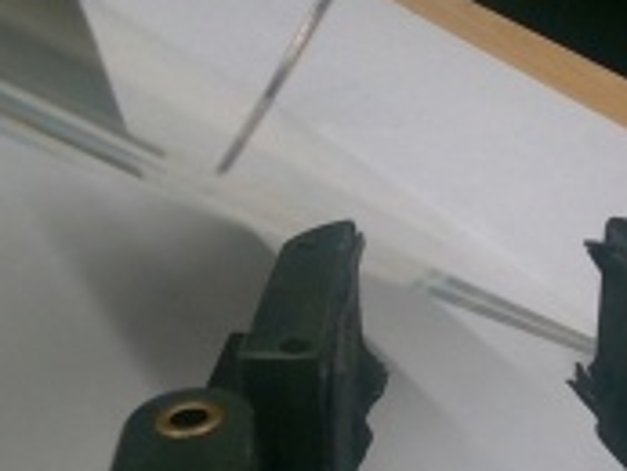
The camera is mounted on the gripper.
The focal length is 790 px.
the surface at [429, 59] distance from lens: 48 cm
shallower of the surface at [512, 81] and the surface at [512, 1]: the surface at [512, 81]
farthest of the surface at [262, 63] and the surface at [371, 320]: the surface at [262, 63]
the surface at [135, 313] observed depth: 29 cm
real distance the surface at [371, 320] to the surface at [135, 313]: 8 cm
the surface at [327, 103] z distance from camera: 43 cm
